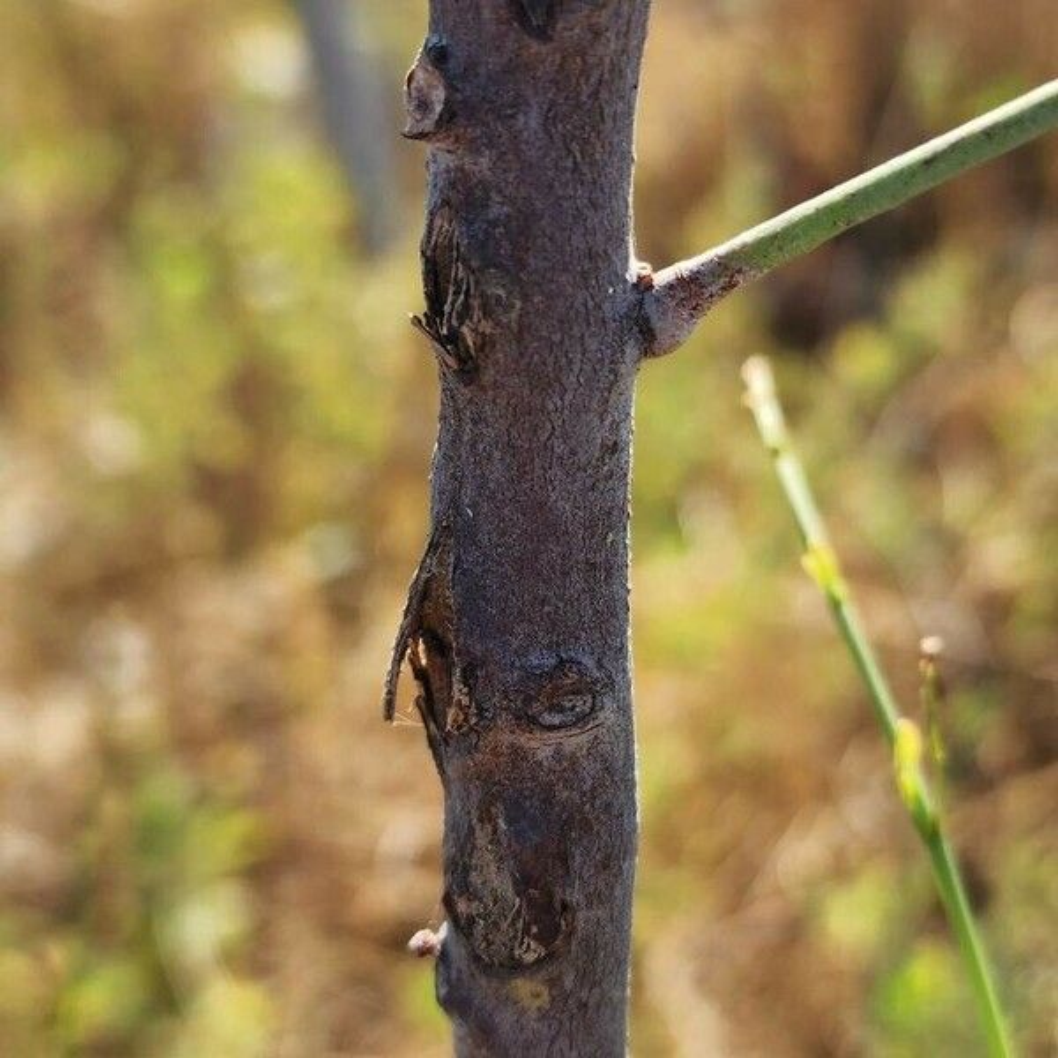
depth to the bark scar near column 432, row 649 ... 30.4 cm.
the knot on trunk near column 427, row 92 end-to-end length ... 1.1 cm.
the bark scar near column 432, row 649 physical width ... 0.8 cm.
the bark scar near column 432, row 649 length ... 3.0 cm.
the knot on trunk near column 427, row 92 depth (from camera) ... 26.7 cm.
